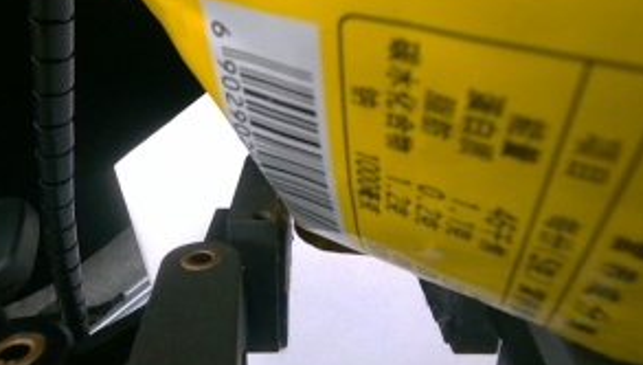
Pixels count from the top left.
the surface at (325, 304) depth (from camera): 24 centimetres.
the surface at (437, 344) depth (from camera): 20 centimetres.
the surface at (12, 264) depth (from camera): 24 centimetres.
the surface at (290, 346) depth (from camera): 23 centimetres.
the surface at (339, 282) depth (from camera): 24 centimetres.
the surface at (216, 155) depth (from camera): 35 centimetres.
